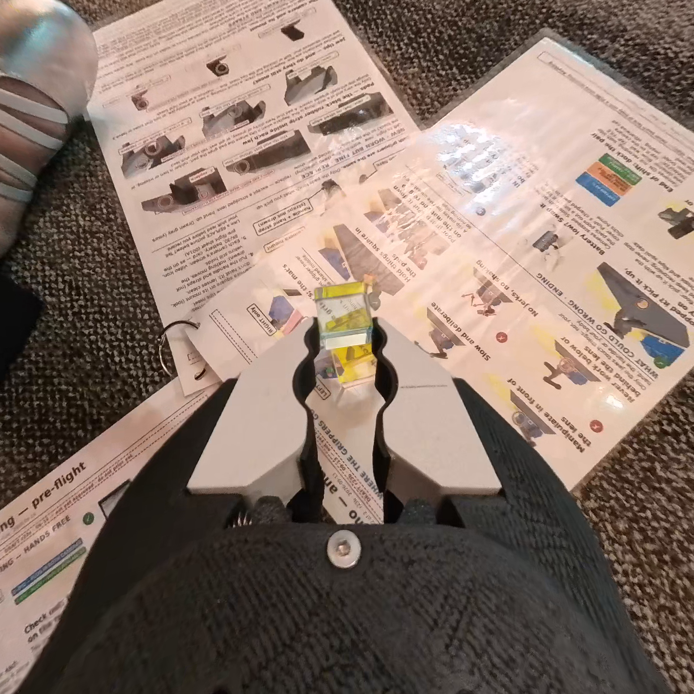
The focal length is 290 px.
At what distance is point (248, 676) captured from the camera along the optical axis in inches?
1.49

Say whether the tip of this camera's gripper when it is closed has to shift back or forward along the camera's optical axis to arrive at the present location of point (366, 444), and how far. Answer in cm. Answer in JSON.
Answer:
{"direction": "forward", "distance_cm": 6.4}

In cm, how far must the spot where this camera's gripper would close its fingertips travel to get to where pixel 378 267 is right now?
11.0

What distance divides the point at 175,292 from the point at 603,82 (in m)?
0.430

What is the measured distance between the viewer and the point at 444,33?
292mm

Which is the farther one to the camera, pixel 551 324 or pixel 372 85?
pixel 372 85

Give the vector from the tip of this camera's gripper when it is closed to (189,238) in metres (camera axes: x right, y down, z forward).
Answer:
(-0.142, -0.085, 0.111)

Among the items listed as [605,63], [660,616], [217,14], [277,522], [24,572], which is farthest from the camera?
[217,14]

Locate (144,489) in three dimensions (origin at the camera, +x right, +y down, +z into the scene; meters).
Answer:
(-0.044, 0.031, 0.063)

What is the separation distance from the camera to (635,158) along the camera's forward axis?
0.817 ft

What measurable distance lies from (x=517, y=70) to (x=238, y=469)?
40.3 centimetres

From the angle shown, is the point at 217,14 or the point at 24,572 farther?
the point at 217,14

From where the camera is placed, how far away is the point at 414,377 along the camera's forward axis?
0.313 ft

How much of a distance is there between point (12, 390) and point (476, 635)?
36.5 centimetres

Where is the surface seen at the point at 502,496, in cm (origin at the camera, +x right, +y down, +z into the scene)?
(3.3, 3.2, 6.2)

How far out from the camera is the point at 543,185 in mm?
250

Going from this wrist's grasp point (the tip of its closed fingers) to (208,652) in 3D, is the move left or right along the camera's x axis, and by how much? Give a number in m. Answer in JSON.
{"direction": "left", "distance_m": 0.019}

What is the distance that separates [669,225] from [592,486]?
0.217 metres

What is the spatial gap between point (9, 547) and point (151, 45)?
1.609ft

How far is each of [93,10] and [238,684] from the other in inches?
23.33

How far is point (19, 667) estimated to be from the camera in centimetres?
20.2

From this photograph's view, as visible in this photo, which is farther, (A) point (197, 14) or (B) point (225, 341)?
(A) point (197, 14)

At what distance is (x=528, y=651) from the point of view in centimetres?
4.0

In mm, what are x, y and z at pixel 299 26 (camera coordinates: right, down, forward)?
(-50, -337, 307)

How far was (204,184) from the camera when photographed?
275mm

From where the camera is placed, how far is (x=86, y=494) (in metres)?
0.222

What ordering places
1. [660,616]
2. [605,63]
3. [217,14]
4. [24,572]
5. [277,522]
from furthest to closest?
[217,14] > [605,63] > [24,572] > [660,616] > [277,522]
